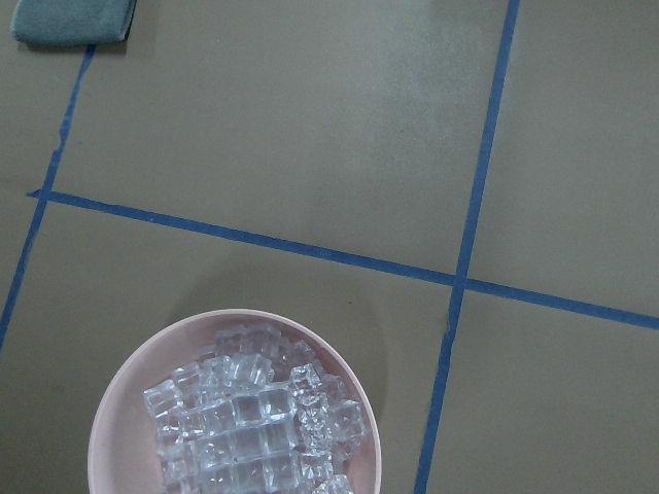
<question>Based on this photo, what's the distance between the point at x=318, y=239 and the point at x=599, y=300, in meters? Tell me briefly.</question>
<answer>Approximately 0.248 meters.</answer>
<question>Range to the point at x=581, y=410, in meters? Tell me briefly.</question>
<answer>The camera is 0.395 meters from the point at x=581, y=410.</answer>
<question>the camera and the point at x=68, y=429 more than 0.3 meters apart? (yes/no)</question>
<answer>yes</answer>
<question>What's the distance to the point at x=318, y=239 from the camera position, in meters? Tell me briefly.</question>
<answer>The point at x=318, y=239 sits about 0.435 meters away.</answer>
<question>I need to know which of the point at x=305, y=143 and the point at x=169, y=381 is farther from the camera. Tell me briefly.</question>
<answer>The point at x=305, y=143 is deeper.</answer>
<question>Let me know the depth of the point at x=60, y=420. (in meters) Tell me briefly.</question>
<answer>The depth is 0.431 meters.</answer>
